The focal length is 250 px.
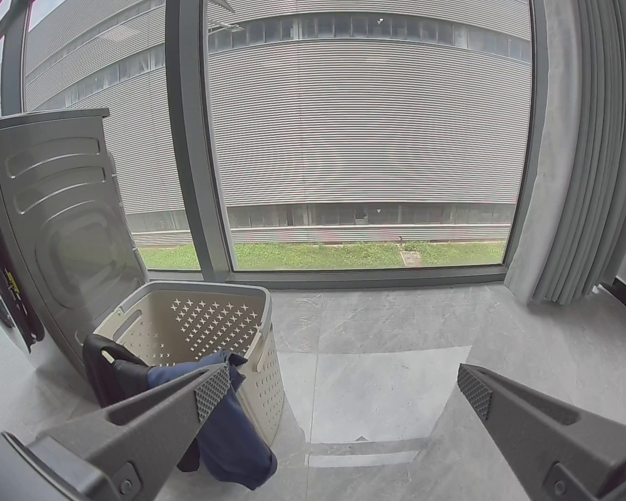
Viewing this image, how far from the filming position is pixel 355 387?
678mm

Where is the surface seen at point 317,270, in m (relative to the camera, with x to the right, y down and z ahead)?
(0.024, 0.098, 1.209)

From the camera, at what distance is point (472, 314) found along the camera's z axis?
34.84 inches

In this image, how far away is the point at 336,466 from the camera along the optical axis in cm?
47.5

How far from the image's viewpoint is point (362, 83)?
2.709ft

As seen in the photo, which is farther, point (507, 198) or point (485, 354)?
point (507, 198)

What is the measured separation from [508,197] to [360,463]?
1.230 m

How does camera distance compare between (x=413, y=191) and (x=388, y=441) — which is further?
(x=413, y=191)

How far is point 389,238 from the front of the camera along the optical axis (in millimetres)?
1111

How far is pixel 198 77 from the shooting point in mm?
823

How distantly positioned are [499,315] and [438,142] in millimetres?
780

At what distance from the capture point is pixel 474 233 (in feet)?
3.476

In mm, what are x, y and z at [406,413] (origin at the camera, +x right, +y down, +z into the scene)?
(246, 451, 575)

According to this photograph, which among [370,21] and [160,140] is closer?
[370,21]

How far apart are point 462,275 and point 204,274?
1.210 metres

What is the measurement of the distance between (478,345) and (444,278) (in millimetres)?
402

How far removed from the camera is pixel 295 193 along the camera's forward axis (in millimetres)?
1052

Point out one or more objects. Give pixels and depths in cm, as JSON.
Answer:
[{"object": "basket", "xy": [165, 297], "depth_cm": 61.7}]
